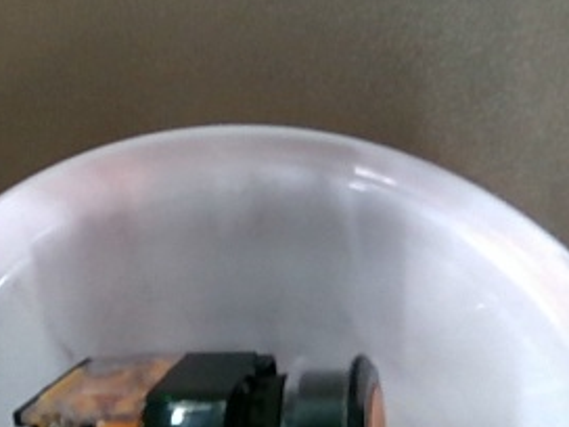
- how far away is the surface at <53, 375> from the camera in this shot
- roughly 0.176 m
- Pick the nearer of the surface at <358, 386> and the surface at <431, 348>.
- the surface at <358, 386>
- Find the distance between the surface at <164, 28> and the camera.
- roughly 0.171 m
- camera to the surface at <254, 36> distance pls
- roughly 0.170 m
